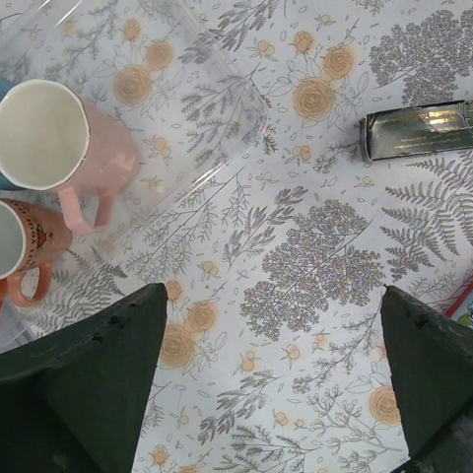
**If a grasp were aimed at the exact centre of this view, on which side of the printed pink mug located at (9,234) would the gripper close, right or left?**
right

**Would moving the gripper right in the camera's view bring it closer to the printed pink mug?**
no

